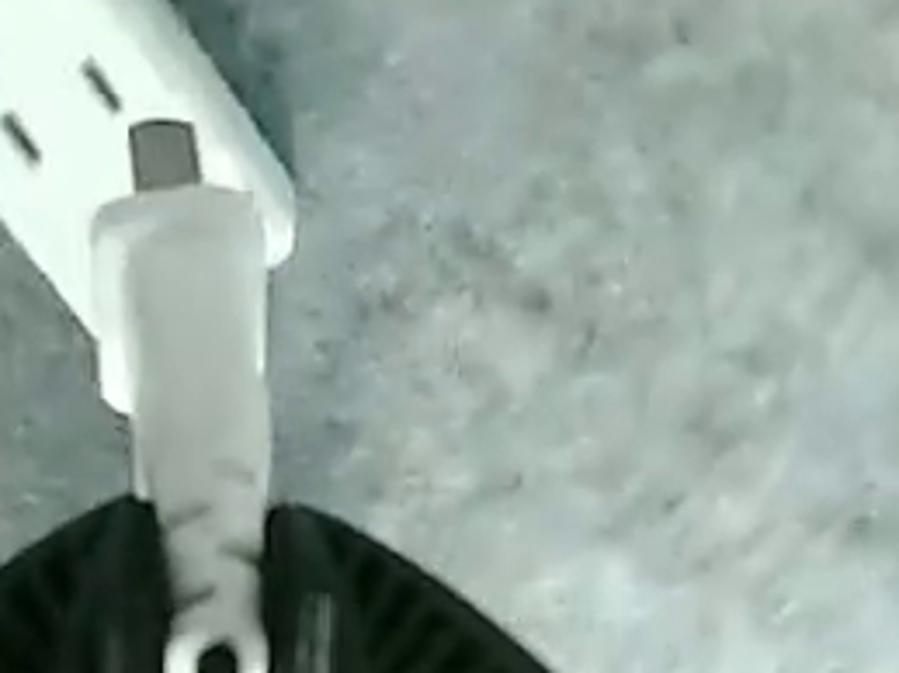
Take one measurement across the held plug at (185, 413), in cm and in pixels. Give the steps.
Physical size ≈ 1.2 cm
Endpoints: (126, 415), (268, 412)
Size in pixels = √((268 - 126)² + (415 - 412)²) = 142 px
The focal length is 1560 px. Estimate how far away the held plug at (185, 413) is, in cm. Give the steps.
Depth = focal length × physical size / size in pixels = 1560 × 1.2 / 142 = 13.2 cm
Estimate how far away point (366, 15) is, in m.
0.20
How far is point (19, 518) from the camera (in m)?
0.23
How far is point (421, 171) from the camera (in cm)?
20.5
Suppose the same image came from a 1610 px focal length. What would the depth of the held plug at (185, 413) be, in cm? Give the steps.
Depth = focal length × physical size / size in pixels = 1610 × 1.2 / 142 = 13.6 cm
